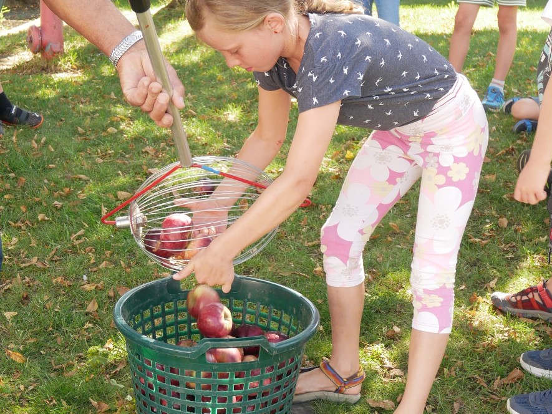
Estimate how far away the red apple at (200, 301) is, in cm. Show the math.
Edge pixels: (188, 312), (217, 292)
Physical size ~ 12.3 cm
Size in the image = sqrt((217 - 188)**2 + (312 - 292)**2) = 35 px
Focal length ~ 660 px
Depth = focal length * physical size / size in the image = 660 * 12.3 / 35 = 231.9 cm
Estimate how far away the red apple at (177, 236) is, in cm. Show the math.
Edge pixels: (175, 213), (175, 254)
Physical size ~ 13.8 cm
Size in the image = 254 - 213 = 41 px
Depth = focal length * physical size / size in the image = 660 * 13.8 / 41 = 222.1 cm
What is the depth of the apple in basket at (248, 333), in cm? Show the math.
Edge pixels: (231, 333), (264, 333)
Physical size ~ 11.6 cm
Size in the image = 264 - 231 = 33 px
Depth = focal length * physical size / size in the image = 660 * 11.6 / 33 = 232.0 cm
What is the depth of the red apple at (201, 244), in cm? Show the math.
Edge pixels: (213, 226), (185, 259)
Physical size ~ 14.5 cm
Size in the image = sqrt((213 - 185)**2 + (259 - 226)**2) = 43 px
Depth = focal length * physical size / size in the image = 660 * 14.5 / 43 = 222.6 cm
